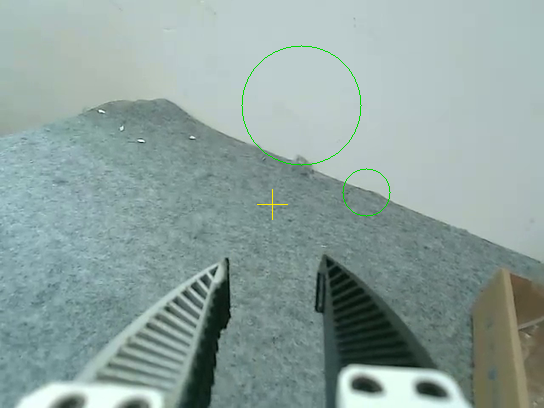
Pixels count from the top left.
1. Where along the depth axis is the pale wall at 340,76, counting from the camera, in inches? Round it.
18 inches
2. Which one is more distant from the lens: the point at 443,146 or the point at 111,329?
The point at 443,146
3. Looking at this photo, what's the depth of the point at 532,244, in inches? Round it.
17 inches
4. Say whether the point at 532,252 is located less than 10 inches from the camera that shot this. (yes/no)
No
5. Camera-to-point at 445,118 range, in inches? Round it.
17 inches
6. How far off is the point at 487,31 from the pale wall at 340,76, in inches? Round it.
6 inches
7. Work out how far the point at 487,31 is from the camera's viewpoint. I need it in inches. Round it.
14 inches
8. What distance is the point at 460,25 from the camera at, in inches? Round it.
15 inches
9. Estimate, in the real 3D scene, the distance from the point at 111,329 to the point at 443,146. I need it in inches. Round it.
15 inches
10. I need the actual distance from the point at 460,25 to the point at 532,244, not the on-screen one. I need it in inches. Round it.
10 inches
